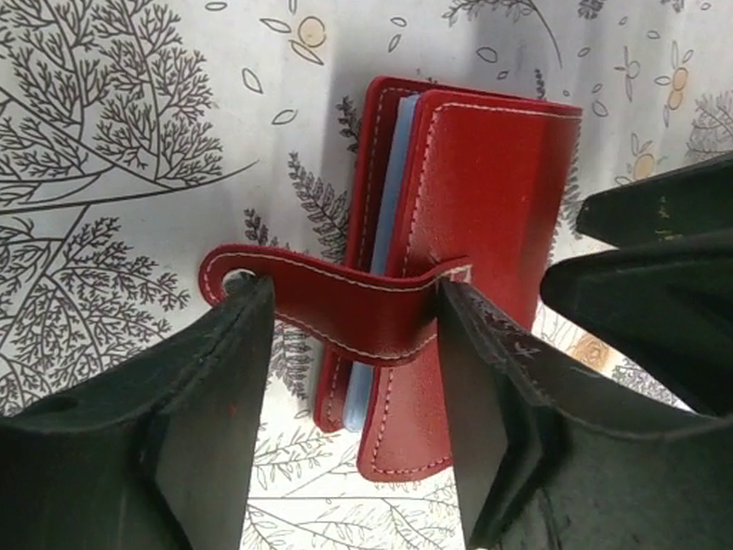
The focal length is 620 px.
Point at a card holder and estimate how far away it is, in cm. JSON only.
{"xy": [492, 140], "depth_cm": 15.1}
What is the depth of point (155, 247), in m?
0.142
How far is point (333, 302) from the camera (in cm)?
14.0
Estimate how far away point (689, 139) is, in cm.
25.4
